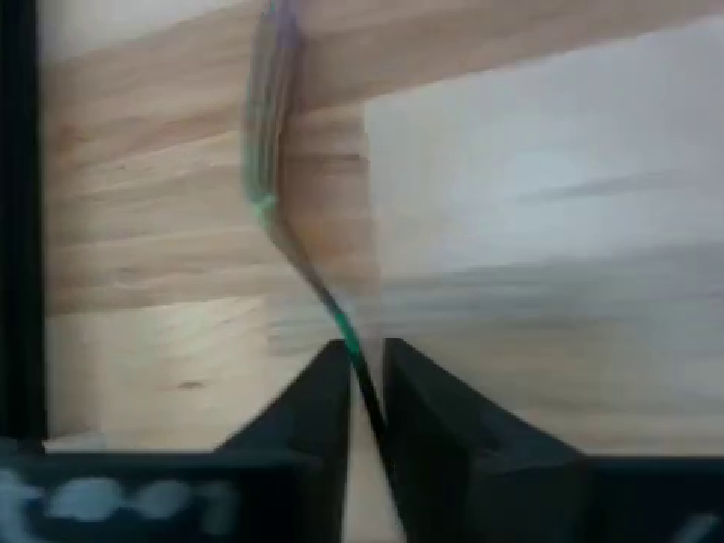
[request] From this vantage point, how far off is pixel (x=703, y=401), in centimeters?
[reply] 9.9 centimeters
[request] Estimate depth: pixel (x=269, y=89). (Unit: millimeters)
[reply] 130 millimeters
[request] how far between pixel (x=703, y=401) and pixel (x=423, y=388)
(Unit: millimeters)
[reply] 60 millimeters
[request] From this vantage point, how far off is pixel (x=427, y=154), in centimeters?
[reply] 11.4 centimeters
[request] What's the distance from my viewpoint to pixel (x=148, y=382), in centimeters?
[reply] 13.1 centimeters
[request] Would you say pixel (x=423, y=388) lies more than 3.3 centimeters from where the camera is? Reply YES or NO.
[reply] YES
